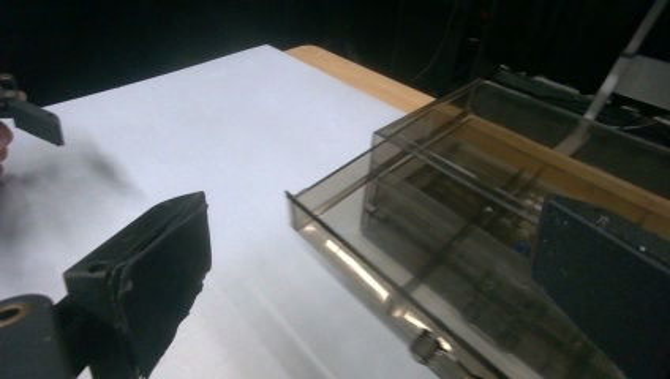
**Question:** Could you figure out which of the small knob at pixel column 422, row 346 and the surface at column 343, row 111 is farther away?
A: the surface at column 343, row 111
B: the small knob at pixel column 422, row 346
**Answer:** A: the surface at column 343, row 111

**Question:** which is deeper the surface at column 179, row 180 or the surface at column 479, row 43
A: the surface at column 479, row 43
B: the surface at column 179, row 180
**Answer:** A: the surface at column 479, row 43

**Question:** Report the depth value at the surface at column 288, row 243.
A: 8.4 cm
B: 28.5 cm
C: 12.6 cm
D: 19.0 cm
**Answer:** B: 28.5 cm

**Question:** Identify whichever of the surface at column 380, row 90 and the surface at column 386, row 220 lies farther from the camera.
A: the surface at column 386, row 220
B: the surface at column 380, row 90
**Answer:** B: the surface at column 380, row 90

